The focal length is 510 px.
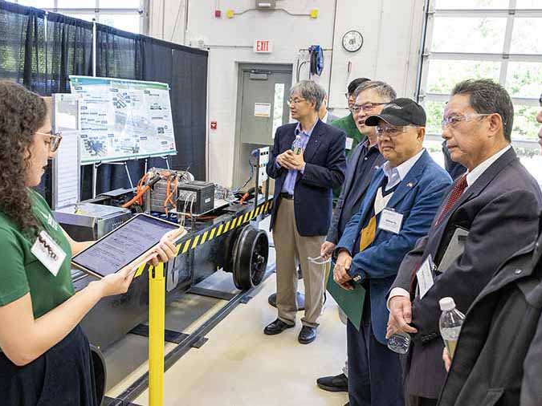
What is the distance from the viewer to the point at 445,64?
6.15m

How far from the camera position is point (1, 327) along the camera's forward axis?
42.8 inches

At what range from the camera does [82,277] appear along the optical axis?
2239mm

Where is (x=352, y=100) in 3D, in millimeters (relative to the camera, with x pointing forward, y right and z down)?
(3172, 499, -633)

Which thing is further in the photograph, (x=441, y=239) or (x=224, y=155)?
(x=224, y=155)

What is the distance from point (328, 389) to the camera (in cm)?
285

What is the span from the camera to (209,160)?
24.0 ft

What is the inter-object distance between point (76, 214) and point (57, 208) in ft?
1.51

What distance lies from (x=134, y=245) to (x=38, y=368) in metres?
0.47

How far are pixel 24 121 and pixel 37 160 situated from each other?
0.11 meters

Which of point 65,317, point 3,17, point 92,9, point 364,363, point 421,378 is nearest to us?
point 65,317

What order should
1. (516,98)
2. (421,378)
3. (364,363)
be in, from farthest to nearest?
1. (516,98)
2. (364,363)
3. (421,378)

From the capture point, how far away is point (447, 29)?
19.9ft

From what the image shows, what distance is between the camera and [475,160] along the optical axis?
1.63 metres

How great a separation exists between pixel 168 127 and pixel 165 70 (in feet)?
2.47

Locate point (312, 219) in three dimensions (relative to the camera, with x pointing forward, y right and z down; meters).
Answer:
(3.27, 0.27, 0.11)

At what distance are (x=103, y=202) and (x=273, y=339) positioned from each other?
56.6 inches

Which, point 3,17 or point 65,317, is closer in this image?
point 65,317

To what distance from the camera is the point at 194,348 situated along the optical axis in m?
3.21

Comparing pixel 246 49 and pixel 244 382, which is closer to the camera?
pixel 244 382

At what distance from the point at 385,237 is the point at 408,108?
20.8 inches

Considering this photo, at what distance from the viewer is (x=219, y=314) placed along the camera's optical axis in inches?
145

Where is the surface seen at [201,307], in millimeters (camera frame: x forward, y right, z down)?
(3866, -536, 802)
